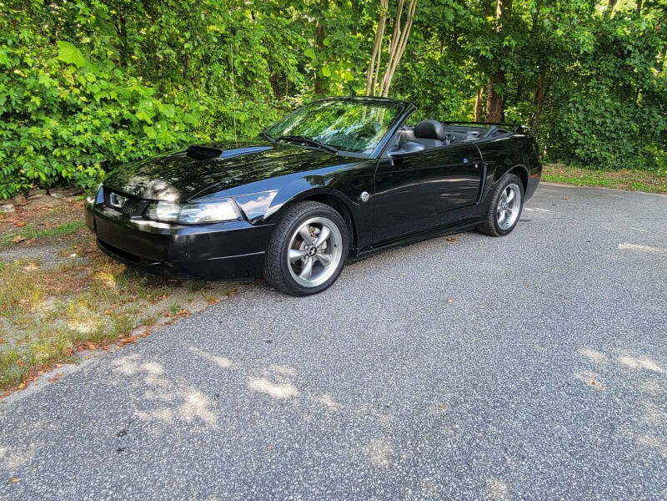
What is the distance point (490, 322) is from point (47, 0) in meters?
6.25

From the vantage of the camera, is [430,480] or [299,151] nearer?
[430,480]

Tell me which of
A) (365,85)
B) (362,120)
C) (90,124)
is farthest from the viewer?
(365,85)

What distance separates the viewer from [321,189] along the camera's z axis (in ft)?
11.3

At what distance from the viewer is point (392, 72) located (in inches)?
367

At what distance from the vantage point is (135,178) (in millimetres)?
3449

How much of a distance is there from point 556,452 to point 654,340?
1.57m

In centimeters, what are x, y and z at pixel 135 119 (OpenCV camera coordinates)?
(-241, -159, 571)

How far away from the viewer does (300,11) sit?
26.0 feet

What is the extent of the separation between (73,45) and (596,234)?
21.6 feet

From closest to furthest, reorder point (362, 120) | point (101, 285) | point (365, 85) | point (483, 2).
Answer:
point (101, 285) < point (362, 120) < point (365, 85) < point (483, 2)

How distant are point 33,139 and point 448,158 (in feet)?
14.4

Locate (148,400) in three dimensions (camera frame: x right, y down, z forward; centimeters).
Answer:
(-91, 74, 230)

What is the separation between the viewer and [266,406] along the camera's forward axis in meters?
2.30

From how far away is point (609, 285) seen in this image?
4.04 m

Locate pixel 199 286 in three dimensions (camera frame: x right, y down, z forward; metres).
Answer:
(-1.04, 0.28, 3.65)

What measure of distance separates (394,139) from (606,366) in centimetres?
232

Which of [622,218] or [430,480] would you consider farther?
[622,218]

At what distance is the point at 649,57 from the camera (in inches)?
399

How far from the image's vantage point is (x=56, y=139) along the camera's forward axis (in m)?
5.26

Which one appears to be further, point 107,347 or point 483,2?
point 483,2

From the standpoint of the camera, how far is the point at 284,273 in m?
3.37

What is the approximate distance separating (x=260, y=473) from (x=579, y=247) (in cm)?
447
